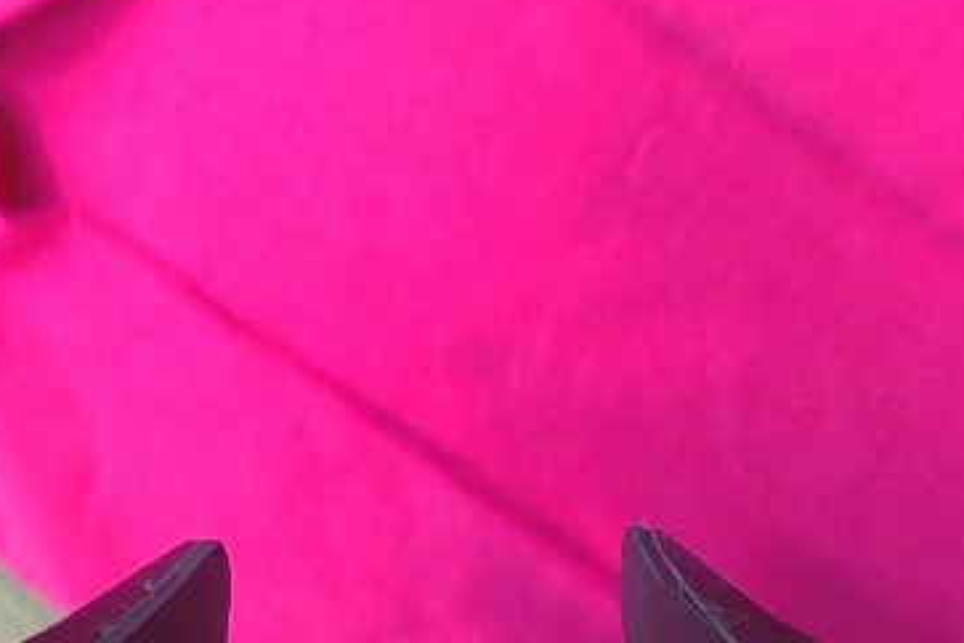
Input: Q: lateral offset of the red fabric at (779, 168) from the end effector's fingertips. Round it. Tell me briefly.
Output: That's 6 cm right.
Input: How much more must the gripper move forward for its fingers to be level with the red fabric at (779, 168)? Round it. Tell me briefly.
Output: 7 cm in the pointing direction.
